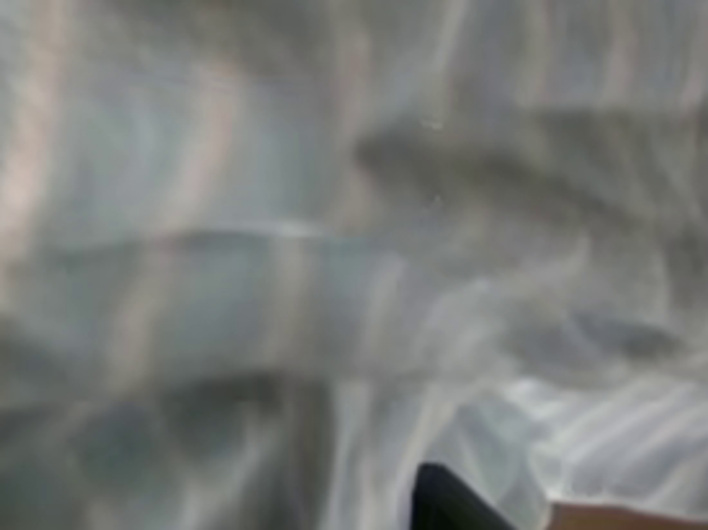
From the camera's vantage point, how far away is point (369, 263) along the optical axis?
0.100 metres

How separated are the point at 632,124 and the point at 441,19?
0.096 ft

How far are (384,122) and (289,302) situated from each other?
0.082 feet

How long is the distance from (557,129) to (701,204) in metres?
0.025

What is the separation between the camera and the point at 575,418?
0.517 feet

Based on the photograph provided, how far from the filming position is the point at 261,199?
8.8cm

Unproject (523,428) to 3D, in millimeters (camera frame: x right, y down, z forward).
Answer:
(30, 29, 157)

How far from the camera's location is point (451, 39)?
0.275 ft

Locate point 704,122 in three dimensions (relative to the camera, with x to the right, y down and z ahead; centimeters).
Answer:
(4.0, -1.7, 10.1)

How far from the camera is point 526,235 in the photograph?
0.336 feet

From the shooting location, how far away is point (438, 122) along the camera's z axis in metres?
0.091

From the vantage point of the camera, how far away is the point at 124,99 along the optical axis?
0.247 feet

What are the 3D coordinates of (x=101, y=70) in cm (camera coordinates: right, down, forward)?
(-2.3, -1.8, 7.3)

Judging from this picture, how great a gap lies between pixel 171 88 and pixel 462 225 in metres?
0.039

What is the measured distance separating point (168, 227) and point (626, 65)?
5.2cm

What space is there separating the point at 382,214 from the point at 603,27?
30 millimetres

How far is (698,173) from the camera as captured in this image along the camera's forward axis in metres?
0.106

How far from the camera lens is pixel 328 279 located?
99 mm
